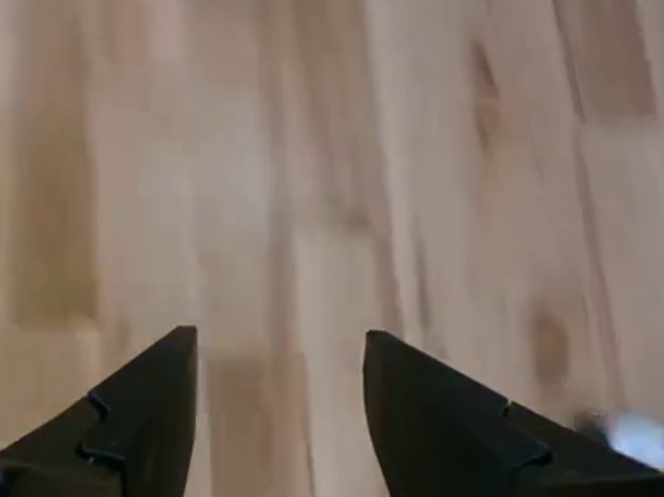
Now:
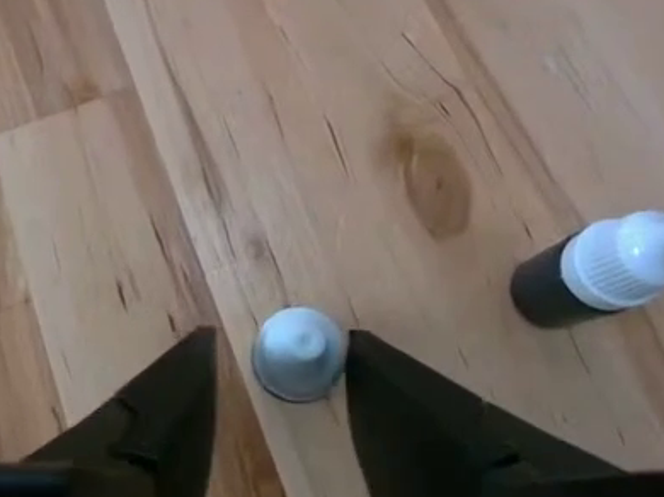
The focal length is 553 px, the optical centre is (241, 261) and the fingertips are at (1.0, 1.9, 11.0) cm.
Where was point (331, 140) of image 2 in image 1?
[501, 308]
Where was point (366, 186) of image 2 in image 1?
[513, 341]
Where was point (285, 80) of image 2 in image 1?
[483, 264]
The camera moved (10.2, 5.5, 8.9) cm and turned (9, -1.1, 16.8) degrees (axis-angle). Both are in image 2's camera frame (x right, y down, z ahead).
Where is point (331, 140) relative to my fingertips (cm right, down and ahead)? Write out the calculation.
Match in image 1: (501, 308)
Lens distortion: small
With the camera's turn undone = (501, 308) rotated by (-9, 1.1, -16.8) degrees = (533, 315)
Disparity in x = 533 - 331 = 202 px
Pixels from centre = 533 - 241 = 292 px
Depth = (focal length * move right - pixels from centre * move ahead) / disparity = (553 * 10.2 - 292 * 8.9) / 202 = (5640.6 - 2598.8) / 202 = 3041.8 / 202 = 15.1 cm
Right of the camera = (x - centre x) * depth / focal length = (331 - 241) * 15.1 / 553 = 2.5 cm
Down from the camera = (y - centre y) * depth / focal length = (140 - 261) * 15.1 / 553 = -3.3 cm
From the fingertips = (right, down, depth) - fingertips = (2.5, -3.3, 15.1) - (1.0, 1.9, 11.0) = (1.5, -5.2, 4.1) cm
Between the fingers? no
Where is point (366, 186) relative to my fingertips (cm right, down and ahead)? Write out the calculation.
Match in image 1: (513, 341)
Lens distortion: small
With the camera's turn undone = (513, 341) rotated by (-9, 1.1, -16.8) degrees = (558, 344)
Disparity in x = 558 - 366 = 192 px
Pixels from centre = 558 - 241 = 317 px
Depth = (focal length * move right - pixels from centre * move ahead) / disparity = (553 * 10.2 - 317 * 8.9) / 192 = (5640.6 - 2821.3) / 192 = 2819.3 / 192 = 14.7 cm
Right of the camera = (x - centre x) * depth / focal length = (366 - 241) * 14.7 / 553 = 3.3 cm
Down from the camera = (y - centre y) * depth / focal length = (186 - 261) * 14.7 / 553 = -2.0 cm
From the fingertips = (right, down, depth) - fingertips = (3.3, -2.0, 14.7) - (1.0, 1.9, 11.0) = (2.3, -3.9, 3.7) cm
Between the fingers? no
